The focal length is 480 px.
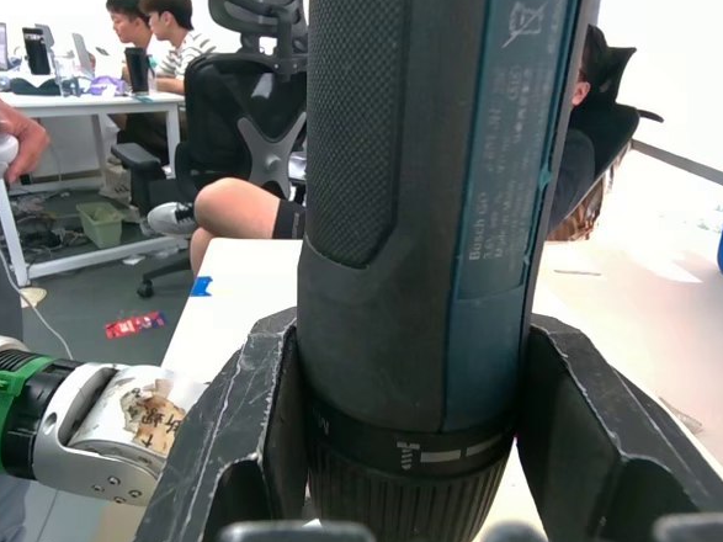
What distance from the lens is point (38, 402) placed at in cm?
21.8

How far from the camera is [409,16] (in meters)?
0.053

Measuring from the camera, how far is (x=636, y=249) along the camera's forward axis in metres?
0.683

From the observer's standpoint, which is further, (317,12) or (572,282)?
(572,282)

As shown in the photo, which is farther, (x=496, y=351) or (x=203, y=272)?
(x=203, y=272)

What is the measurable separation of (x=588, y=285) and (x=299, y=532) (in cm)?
58.6

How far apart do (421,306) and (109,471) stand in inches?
8.25

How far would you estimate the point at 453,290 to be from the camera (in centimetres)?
6.0

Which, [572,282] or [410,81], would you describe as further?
[572,282]

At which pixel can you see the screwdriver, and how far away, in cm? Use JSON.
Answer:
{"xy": [420, 219], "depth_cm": 5.8}

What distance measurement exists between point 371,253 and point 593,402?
0.110 feet

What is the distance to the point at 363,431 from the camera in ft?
0.233

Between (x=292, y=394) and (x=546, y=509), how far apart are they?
0.041m

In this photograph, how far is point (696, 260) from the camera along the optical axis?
659mm

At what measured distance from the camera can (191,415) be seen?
6.3cm

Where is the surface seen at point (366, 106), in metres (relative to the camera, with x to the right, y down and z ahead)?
(0.001, -0.020, 0.058)

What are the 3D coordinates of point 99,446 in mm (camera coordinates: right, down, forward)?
(-115, 77, 213)

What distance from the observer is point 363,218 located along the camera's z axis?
61 millimetres
